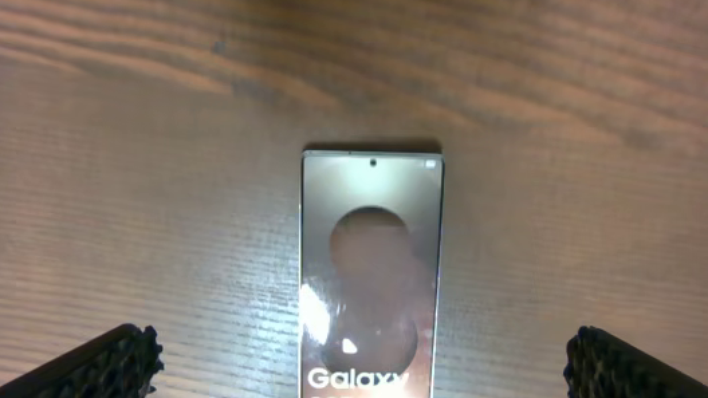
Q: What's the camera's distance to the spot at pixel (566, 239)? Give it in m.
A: Approximately 0.251 metres.
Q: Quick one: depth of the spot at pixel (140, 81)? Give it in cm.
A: Approximately 23.1 centimetres.
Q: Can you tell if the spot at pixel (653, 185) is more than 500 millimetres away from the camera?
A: No.
